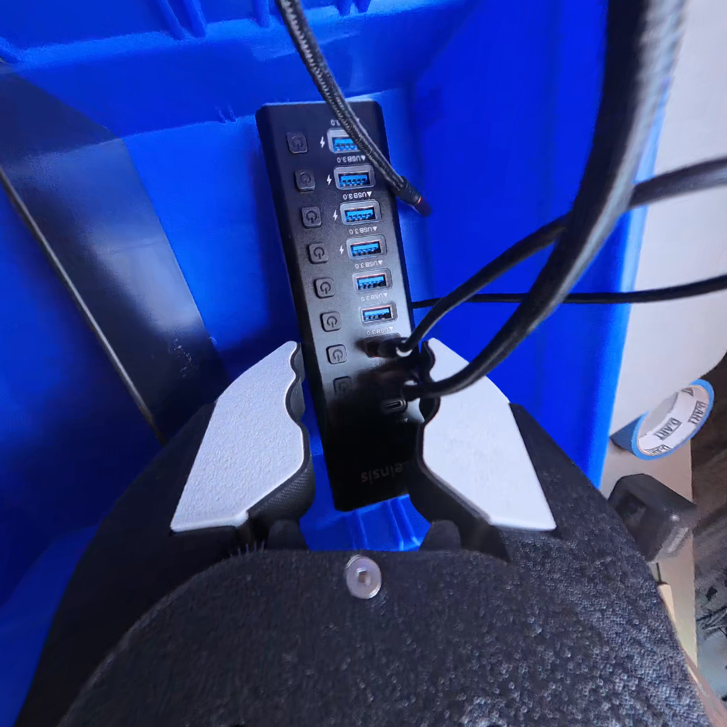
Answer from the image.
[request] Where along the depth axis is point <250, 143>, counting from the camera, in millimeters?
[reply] approximately 136 mm
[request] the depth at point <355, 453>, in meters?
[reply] approximately 0.131 m
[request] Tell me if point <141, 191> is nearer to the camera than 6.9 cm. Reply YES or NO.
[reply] NO
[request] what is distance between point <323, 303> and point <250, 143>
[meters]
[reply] approximately 0.082 m
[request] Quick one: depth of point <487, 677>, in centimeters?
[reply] approximately 4.0 cm
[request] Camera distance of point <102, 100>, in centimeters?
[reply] approximately 10.0 cm
